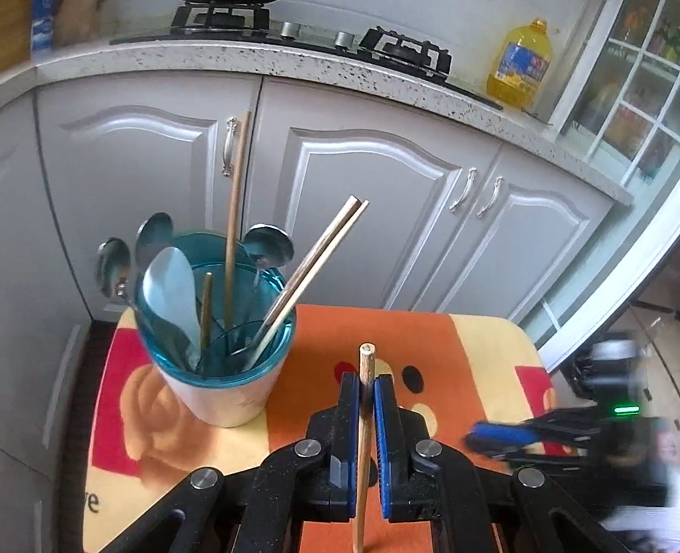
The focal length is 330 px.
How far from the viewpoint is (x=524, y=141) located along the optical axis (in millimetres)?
524

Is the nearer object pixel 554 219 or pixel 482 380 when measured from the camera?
pixel 482 380

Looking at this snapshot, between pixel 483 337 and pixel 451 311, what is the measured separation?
481 mm

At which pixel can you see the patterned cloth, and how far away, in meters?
(325, 324), 0.401 meters

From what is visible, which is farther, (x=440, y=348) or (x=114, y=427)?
(x=440, y=348)

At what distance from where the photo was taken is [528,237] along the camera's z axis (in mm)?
739

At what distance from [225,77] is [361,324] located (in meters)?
0.423

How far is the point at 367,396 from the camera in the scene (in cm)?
11.4

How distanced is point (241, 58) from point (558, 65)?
1134 mm

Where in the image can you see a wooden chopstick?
[362, 471]

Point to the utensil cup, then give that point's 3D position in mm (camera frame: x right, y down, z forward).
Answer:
(217, 346), at (-98, 54, 249)

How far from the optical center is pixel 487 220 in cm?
69.1

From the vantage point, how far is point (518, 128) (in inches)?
19.88

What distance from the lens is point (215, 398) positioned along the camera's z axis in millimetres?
213

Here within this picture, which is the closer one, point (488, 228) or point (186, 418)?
point (186, 418)

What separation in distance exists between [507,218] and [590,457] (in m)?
0.633

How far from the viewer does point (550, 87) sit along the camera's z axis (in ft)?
2.981

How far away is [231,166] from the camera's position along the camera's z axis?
53.7 cm

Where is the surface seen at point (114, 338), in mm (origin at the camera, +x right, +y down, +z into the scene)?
(-258, 64, 312)

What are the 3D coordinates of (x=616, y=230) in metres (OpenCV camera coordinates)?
(0.794, -0.158, 0.715)
